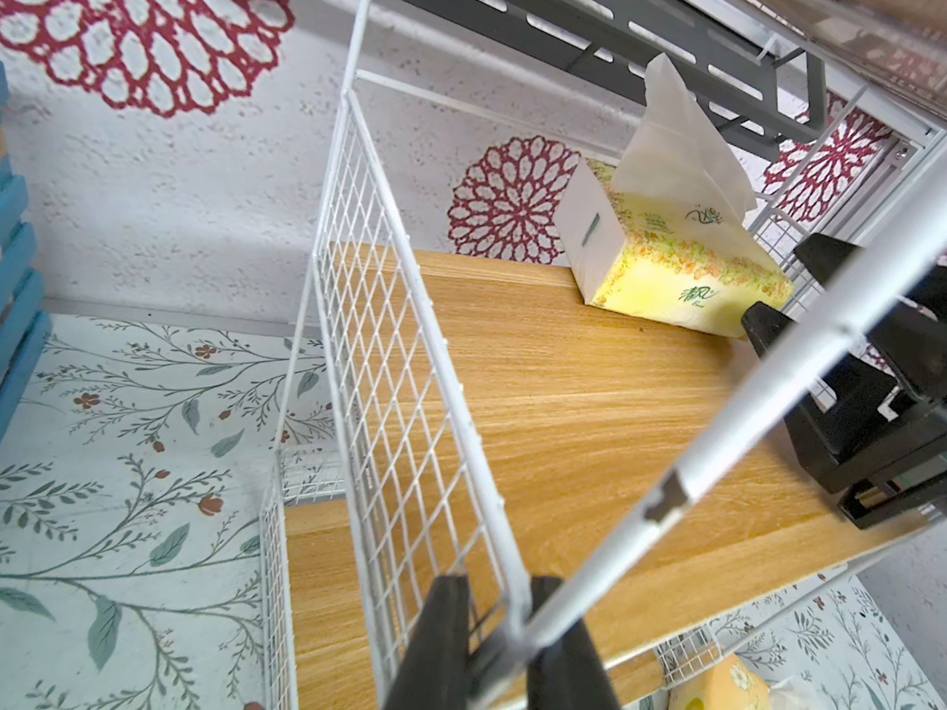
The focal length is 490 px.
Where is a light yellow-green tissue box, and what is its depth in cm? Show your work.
Position in the image: (669, 264)
Opposite edges: (554, 218), (781, 305)
Size in pixels = √((781 - 554)² + (305 - 218)²) = 243 px
Physical size ≈ 13.1 cm
Distance = focal length × physical size / size in pixels = 490 × 13.1 / 243 = 26.4 cm
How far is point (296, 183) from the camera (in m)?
0.44
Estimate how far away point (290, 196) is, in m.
0.45
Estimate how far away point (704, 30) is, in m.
0.40
